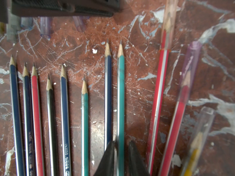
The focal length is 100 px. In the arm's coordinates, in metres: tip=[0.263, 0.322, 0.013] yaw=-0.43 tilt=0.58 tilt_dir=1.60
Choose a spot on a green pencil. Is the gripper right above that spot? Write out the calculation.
Green pencil: at (121, 99)
Going straight down, the gripper lands at: (121, 145)
Error right in the picture ≈ -0.001 m
Error up in the picture ≈ 0.041 m
Picture right, in the arm's axes = (cos(yaw), sin(yaw)) = (cos(-0.43), sin(-0.43)) = (0.909, -0.417)
Picture up, in the arm's axes = (-sin(yaw), cos(yaw)) = (0.417, 0.909)
Move = error right * picture right + error up * picture up = -0.001 * (0.909, -0.417) + 0.041 * (0.417, 0.909) = (0.016, 0.038) m
New position = tip + move = (0.263, 0.322) + (0.016, 0.038) = (0.279, 0.360) m
Length of the move = sqrt(0.016^2 + 0.038^2) = 0.041 m
Lined up (within 0.02 m)? 0.041 >= 0.02, so no
